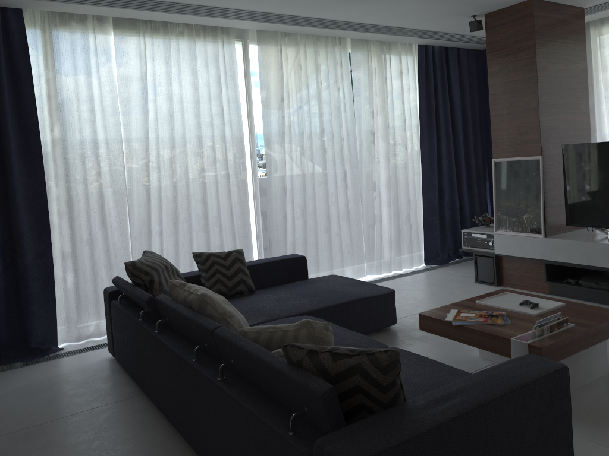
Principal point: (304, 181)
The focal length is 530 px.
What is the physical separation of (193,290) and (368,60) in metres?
3.70

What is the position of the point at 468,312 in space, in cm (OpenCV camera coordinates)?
(95, 76, 305)

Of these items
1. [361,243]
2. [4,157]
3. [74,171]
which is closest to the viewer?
[4,157]

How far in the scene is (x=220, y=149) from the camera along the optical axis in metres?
4.78

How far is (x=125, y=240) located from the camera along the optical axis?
14.1 ft

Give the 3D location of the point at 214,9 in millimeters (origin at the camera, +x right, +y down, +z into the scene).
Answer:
(-707, -1360, 4148)

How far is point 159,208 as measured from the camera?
4452 mm

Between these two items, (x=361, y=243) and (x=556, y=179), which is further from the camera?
(x=361, y=243)

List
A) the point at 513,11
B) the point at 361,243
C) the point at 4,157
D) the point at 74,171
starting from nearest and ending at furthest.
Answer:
the point at 4,157
the point at 74,171
the point at 513,11
the point at 361,243

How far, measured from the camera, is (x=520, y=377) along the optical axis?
1781 mm

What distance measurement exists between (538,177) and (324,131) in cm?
202

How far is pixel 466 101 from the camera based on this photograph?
6439mm

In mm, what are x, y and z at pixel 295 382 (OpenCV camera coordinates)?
(-29, 641, 1669)

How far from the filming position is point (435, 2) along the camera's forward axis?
4.40 metres

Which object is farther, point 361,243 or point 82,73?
point 361,243

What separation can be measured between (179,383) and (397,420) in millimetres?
1266

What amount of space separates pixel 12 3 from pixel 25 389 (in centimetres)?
261

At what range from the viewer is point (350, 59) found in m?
5.80

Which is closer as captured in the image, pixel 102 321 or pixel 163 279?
pixel 163 279

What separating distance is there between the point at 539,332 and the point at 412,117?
12.3ft

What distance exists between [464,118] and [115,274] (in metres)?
4.42

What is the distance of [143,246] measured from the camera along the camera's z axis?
4.40 m

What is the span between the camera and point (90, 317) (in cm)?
418
